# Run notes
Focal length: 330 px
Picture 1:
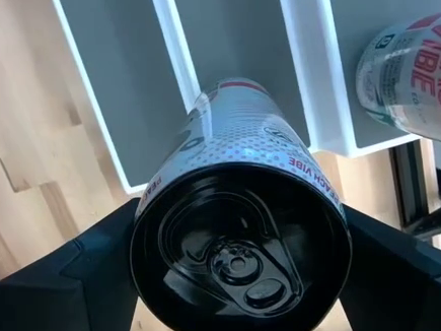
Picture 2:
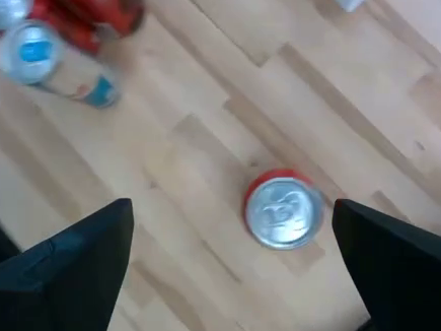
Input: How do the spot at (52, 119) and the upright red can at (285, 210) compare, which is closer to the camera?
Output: upright red can at (285, 210)
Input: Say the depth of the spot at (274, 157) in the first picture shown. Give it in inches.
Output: 3.2
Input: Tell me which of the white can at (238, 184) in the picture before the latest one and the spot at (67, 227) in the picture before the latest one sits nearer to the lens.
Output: white can at (238, 184) in the picture before the latest one
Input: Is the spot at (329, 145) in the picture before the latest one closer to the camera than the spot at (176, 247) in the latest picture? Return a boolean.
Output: true
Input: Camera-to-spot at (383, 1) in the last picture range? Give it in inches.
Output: 13.9
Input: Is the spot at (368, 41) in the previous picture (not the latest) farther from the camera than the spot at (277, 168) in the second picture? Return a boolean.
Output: false
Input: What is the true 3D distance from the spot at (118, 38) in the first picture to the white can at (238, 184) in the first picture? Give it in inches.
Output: 8.2
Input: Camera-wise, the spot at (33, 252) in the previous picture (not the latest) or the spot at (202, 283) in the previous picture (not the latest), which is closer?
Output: spot at (202, 283) in the previous picture (not the latest)
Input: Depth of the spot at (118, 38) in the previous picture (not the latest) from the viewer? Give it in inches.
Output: 9.6
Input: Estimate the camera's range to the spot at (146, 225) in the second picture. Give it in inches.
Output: 15.2
